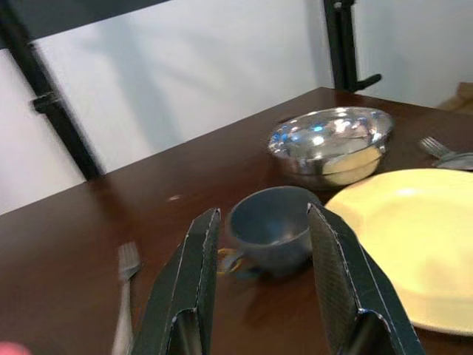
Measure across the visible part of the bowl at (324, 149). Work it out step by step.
Physical span ≈ 13.5 cm
Edges: (275, 158), (387, 138)
Span in the image = sqrt((387 - 275)^2 + (158 - 138)^2) = 114 px
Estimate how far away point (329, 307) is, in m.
0.082
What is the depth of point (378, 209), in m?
0.333
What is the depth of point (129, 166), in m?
0.722
